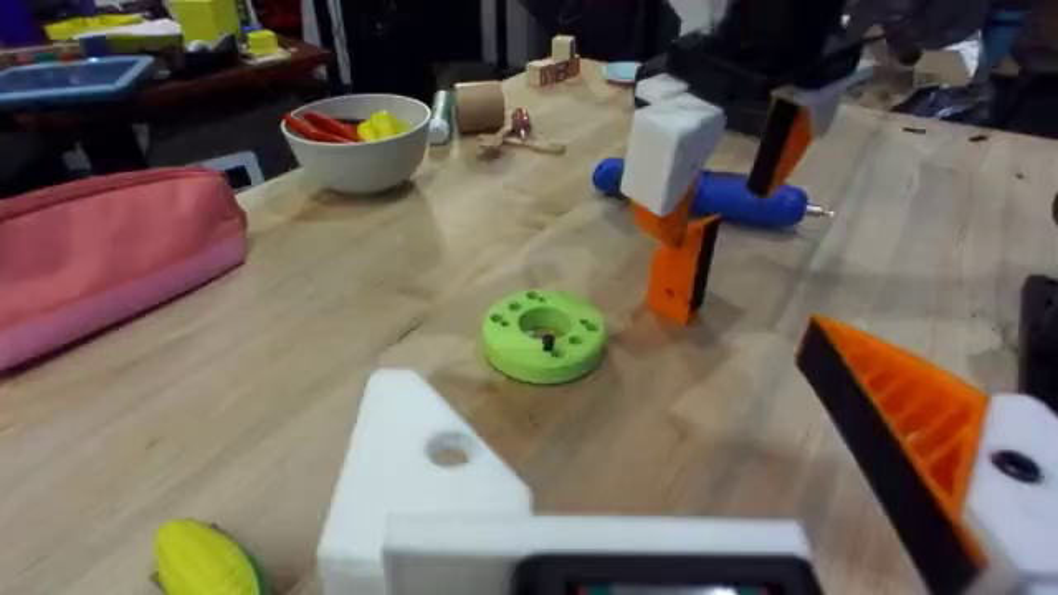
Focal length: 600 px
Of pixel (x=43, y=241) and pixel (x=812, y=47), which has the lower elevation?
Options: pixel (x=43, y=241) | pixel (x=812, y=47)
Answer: pixel (x=43, y=241)
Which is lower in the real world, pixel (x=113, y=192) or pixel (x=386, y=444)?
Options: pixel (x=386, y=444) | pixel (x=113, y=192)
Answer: pixel (x=113, y=192)
